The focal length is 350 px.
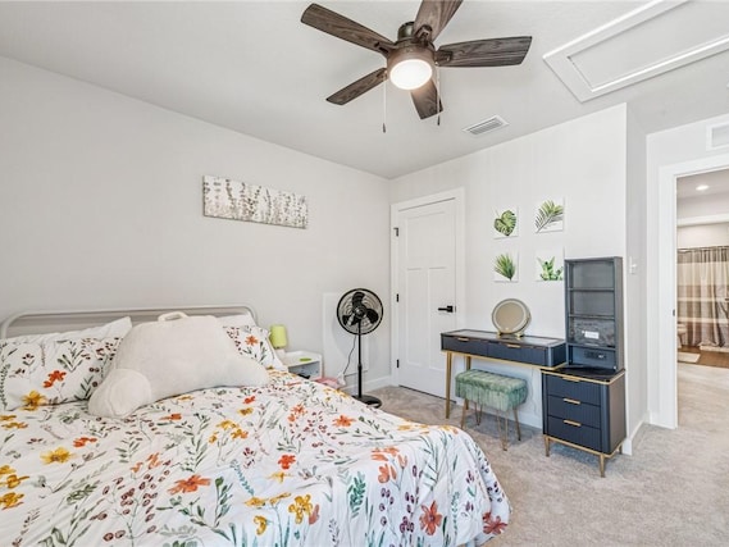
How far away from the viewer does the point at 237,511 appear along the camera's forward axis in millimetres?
897

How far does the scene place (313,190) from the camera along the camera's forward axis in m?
3.56

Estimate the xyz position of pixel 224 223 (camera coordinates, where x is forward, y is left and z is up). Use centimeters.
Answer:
(290, 118, 42)

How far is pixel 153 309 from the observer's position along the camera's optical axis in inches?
96.1

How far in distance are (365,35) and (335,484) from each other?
1.74 metres

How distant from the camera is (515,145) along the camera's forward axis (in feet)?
10.4

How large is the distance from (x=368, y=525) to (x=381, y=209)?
3542 millimetres

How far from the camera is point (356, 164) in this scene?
12.5ft

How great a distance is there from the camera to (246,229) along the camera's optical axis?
3.04 meters

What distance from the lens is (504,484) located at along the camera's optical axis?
215 cm

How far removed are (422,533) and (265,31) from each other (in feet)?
7.78

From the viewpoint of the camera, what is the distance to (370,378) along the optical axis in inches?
157

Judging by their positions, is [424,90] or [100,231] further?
[100,231]

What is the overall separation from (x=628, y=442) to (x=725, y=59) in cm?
250

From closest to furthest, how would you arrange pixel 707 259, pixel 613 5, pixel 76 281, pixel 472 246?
pixel 613 5 → pixel 76 281 → pixel 472 246 → pixel 707 259

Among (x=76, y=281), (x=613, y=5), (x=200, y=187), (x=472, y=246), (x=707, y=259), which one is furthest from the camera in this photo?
(x=707, y=259)

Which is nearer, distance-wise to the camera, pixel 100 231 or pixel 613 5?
pixel 613 5

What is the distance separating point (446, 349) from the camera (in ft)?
10.6

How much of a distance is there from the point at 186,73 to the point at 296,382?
2.03 meters

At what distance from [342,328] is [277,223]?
50.9 inches

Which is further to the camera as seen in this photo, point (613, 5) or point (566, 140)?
point (566, 140)

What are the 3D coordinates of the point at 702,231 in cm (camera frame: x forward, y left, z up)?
(616, -583, 73)

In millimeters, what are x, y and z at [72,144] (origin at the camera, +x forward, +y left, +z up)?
(2225, 1898, 839)
